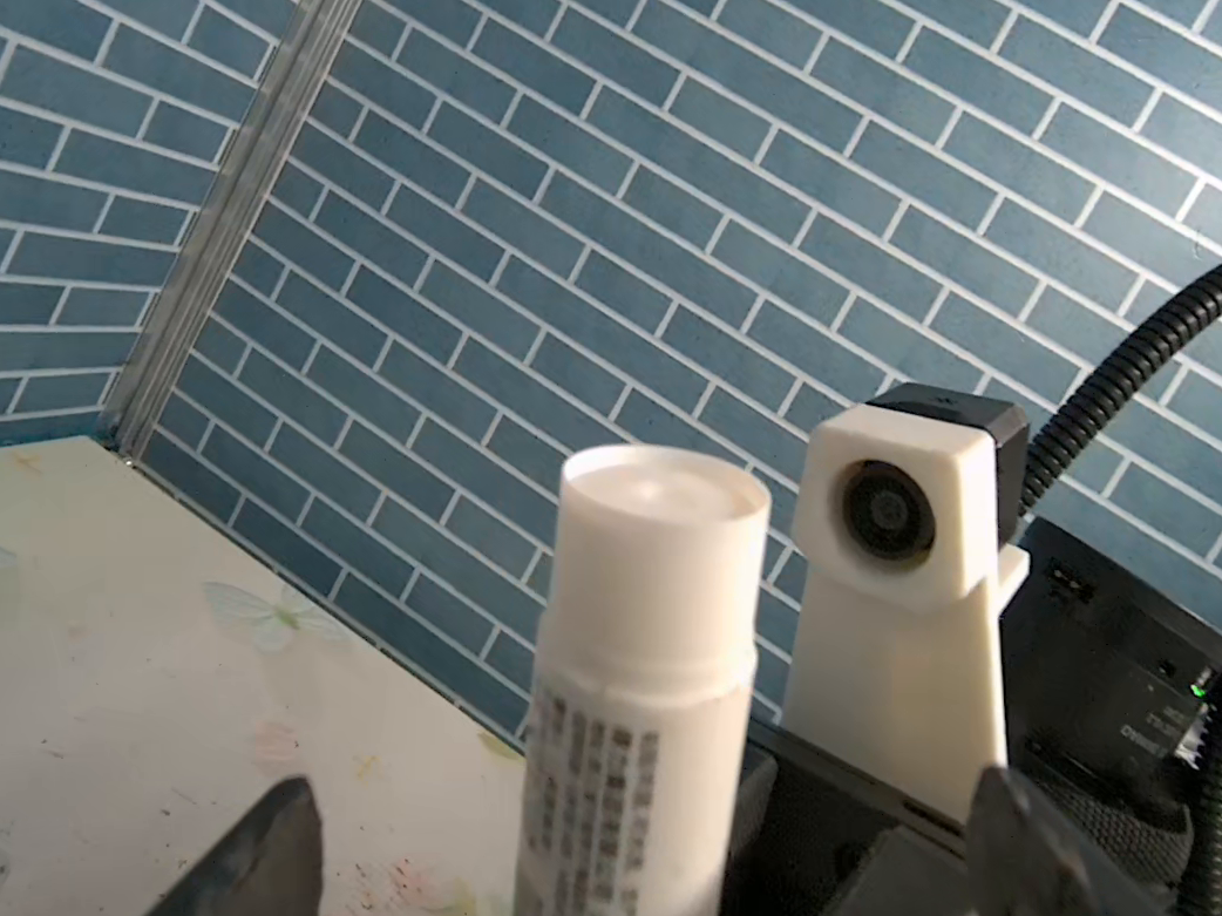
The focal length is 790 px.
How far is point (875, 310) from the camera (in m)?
0.670
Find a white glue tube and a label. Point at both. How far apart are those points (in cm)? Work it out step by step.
White glue tube: pixel (586, 867), depth: about 8.8 cm
Label: pixel (593, 760), depth: about 8.5 cm
Difference across the image: about 1.2 cm
Depth difference = 8.8 - 8.5 = 0.3 cm
Total distance = sqrt(difference across the image^2 + depth difference^2) = sqrt(1.2^2 + 0.3^2) = 1.2 cm
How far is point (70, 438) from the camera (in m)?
0.693
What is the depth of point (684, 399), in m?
0.696
